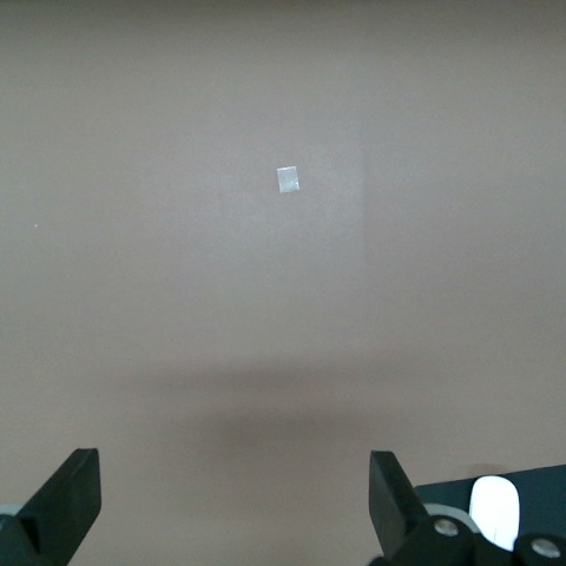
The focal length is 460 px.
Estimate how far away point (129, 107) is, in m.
0.568
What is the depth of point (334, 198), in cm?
56.3
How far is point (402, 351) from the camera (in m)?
0.570
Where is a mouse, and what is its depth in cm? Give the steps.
Position in the image: (495, 511)
Edge pixels: (469, 512), (519, 512)
Apparent size = 519 - 469 = 50 px
Actual size: about 6.1 cm
Distance from the camera = focal length * actual size / apparent size = 460 * 6.1 / 50 = 56.1 cm
